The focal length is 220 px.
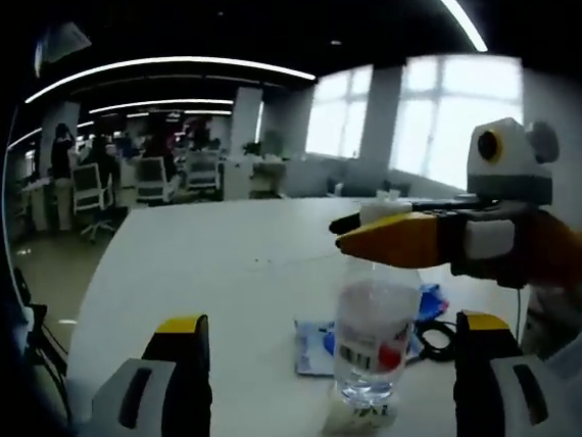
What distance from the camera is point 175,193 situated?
99.62 inches

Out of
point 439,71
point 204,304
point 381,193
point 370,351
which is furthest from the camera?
point 439,71

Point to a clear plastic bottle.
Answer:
(374, 330)

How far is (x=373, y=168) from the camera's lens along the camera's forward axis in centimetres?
277.7

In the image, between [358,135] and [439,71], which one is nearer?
[439,71]

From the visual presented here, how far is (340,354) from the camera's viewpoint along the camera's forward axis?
133 mm

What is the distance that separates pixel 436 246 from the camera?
8.5 cm

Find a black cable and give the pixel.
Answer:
[439, 332]

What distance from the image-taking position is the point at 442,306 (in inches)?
14.79

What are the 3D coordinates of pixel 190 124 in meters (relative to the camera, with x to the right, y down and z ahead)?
(-2.719, -2.435, 4.877)

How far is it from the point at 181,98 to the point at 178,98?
0.296 ft

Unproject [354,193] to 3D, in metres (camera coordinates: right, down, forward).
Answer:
(0.743, -0.297, 2.457)

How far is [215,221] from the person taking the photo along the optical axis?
0.79 meters

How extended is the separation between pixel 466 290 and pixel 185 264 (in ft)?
2.52

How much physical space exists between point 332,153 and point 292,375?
3914 mm

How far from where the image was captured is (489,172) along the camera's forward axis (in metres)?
0.11

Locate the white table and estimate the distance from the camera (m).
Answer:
(202, 279), 0.457 m

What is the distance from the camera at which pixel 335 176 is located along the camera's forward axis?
2.81m

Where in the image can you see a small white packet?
(353, 420)

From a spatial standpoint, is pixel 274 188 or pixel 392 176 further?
pixel 274 188

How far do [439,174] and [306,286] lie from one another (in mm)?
2481
